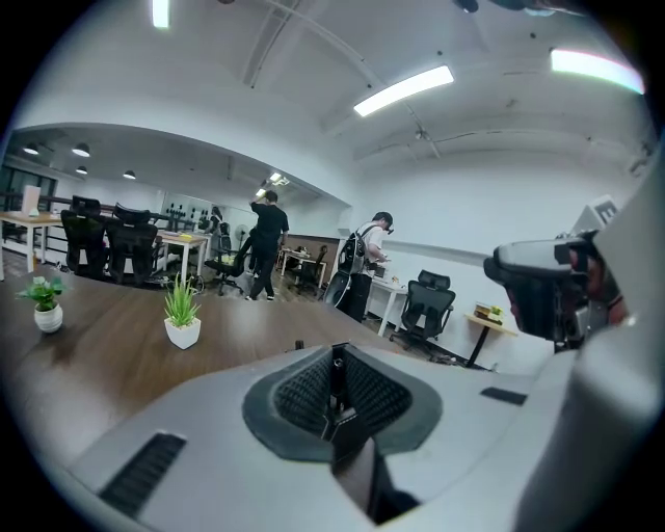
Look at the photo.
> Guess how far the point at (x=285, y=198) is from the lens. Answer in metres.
The point at (x=285, y=198) sits about 5.324 metres away.
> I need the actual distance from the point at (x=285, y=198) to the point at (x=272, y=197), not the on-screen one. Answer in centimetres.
Roughly 361.9 centimetres.
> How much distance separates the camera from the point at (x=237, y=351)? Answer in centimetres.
I'd estimate 26.4 centimetres.
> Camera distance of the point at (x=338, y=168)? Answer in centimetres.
Estimated at 286.4 centimetres.
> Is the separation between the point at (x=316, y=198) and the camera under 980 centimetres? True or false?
true
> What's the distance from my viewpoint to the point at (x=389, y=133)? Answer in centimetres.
Approximately 217.5 centimetres.
